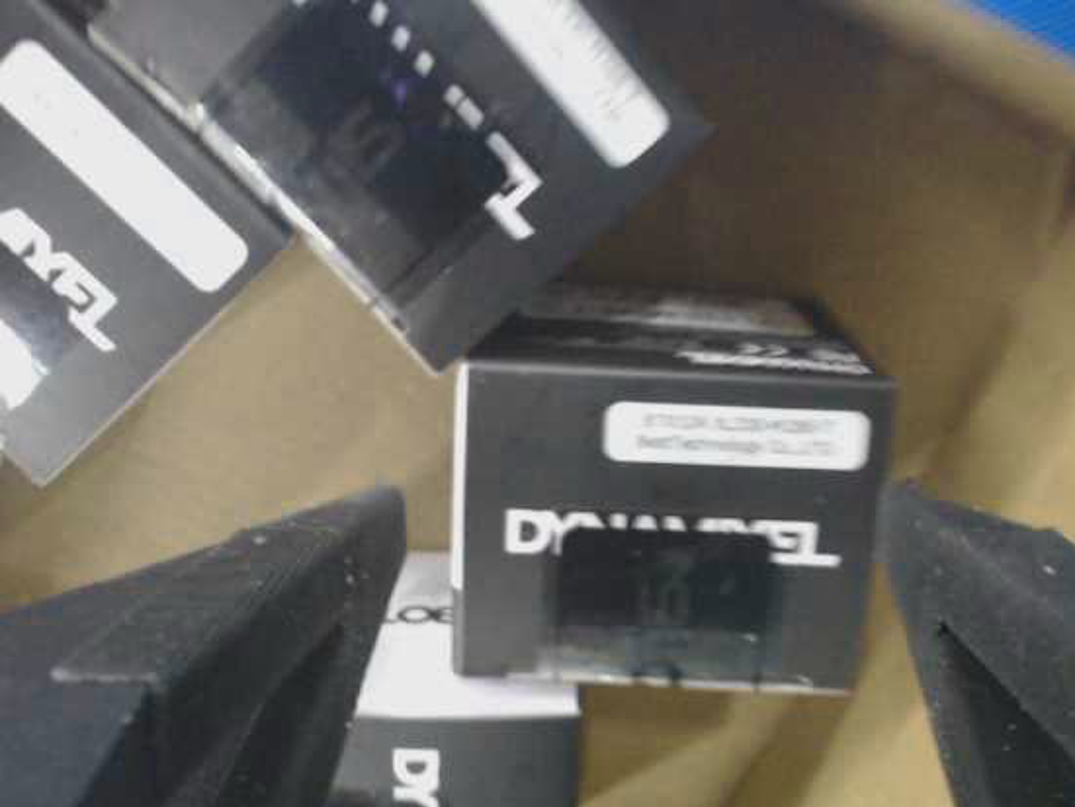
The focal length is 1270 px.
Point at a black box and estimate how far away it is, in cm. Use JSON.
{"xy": [640, 428], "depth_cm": 17.0}
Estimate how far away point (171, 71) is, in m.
0.151
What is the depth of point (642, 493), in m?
0.173
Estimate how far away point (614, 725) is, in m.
0.249
